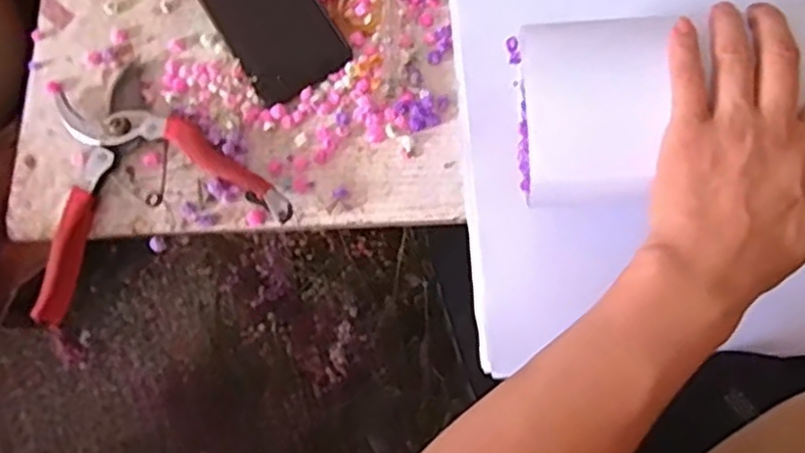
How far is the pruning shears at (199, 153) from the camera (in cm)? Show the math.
Edge pixels: (62, 210), (294, 210)
Physical span across the view ≈ 15.9 cm
Span in pixels = 294 - 62 = 232 px
Focal length ≈ 670 px
Distance from the camera = focal length · physical span / span in pixels = 670 · 15.9 / 232 = 45.9 cm
